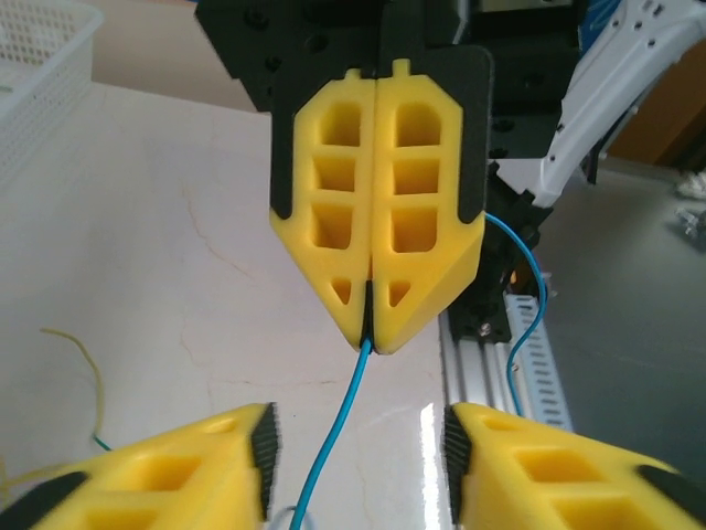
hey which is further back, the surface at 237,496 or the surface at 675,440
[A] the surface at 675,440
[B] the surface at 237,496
[A]
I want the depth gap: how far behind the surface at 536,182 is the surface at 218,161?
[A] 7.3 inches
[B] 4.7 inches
[A]
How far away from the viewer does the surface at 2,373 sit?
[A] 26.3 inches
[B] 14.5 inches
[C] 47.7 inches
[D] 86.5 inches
[B]
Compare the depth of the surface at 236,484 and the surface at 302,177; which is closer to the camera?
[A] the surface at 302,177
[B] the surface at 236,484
[B]
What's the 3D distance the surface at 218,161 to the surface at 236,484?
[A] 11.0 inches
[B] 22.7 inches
[B]
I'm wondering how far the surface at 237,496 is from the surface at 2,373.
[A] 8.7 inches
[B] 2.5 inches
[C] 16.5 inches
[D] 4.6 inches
[C]
